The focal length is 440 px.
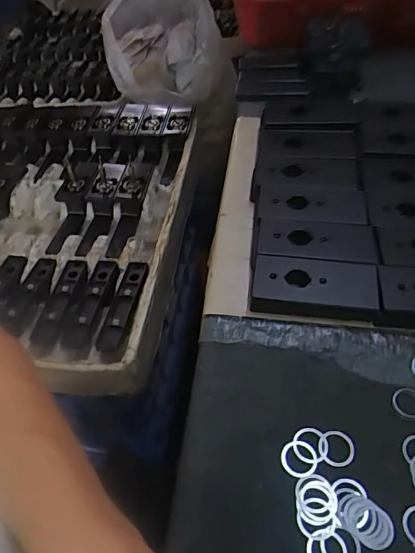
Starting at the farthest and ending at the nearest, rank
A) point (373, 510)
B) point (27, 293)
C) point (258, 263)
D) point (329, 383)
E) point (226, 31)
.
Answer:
point (226, 31) → point (27, 293) → point (258, 263) → point (329, 383) → point (373, 510)

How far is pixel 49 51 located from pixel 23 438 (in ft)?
4.739

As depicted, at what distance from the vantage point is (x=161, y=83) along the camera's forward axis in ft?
3.713

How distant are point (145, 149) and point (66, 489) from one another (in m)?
0.714

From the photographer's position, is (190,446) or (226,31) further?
(226,31)

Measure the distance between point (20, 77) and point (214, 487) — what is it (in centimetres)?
127.2

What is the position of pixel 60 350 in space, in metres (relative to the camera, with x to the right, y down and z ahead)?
(-0.185, 0.094, 0.559)

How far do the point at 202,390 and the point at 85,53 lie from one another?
4.296 feet

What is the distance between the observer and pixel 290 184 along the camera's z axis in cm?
46.5

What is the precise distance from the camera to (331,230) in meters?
0.415

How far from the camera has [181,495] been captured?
0.309m

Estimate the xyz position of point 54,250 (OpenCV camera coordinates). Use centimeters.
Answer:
(-23.4, -4.0, 67.9)

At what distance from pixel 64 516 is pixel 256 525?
0.141 metres

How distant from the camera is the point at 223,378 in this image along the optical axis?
1.186ft

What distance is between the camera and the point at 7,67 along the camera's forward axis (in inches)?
51.46

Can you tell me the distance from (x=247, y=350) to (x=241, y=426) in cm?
6.6

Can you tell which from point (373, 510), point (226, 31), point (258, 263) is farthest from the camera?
point (226, 31)

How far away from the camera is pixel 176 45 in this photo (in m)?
1.105

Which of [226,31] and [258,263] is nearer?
[258,263]

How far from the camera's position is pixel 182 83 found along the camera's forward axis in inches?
43.99

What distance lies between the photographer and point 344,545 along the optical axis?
0.287m

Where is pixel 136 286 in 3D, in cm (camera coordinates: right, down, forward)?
(-9.8, 1.4, 61.2)

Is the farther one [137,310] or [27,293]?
[27,293]
